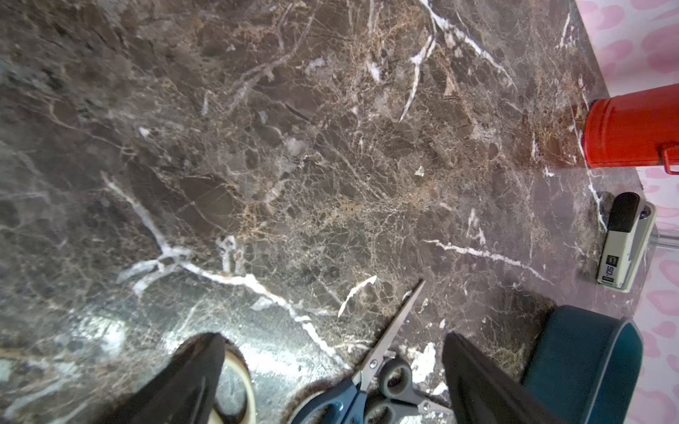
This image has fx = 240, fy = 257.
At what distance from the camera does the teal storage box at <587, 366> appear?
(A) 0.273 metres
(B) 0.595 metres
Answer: A
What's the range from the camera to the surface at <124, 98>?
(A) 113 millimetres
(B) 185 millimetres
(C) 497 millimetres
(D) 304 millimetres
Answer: A
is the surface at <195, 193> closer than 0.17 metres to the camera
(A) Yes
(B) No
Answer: A
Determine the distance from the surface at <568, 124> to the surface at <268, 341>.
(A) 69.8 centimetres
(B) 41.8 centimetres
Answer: B
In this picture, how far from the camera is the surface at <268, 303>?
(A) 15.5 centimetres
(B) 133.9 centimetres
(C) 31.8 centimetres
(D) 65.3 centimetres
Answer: A
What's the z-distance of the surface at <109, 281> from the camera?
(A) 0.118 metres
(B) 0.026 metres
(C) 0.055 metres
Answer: A
